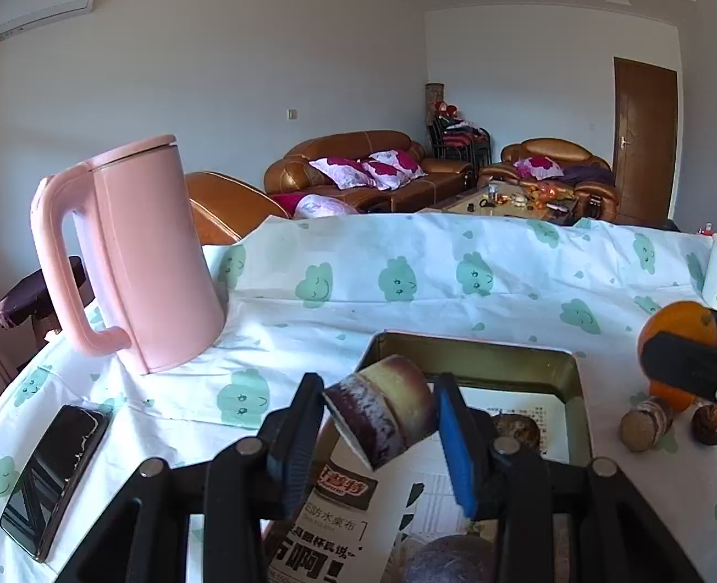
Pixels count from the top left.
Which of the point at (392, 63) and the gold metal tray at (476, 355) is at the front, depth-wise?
The gold metal tray at (476, 355)
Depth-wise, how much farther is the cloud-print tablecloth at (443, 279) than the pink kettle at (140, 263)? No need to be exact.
0.13 m
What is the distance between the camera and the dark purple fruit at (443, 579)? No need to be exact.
0.09 m
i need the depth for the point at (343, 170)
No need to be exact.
2.40 m
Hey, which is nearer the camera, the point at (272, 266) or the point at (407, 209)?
The point at (272, 266)
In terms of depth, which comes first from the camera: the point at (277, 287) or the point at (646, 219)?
The point at (277, 287)
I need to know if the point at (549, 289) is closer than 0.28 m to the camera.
No
